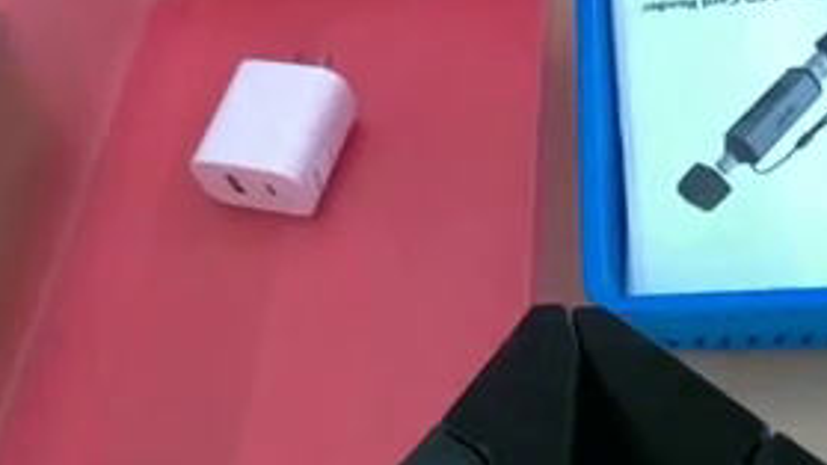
Query: Is the pink cube at (274, 134) over 0.02 m across? Yes or no?
Result: yes
Query: Holding the camera still, in which sideways direction must the white printed card be moved to be centred in the image?
Result: left
Query: In the picture, would the pink cube at (274, 134) be moved right or left to get to the white printed card?
Result: right
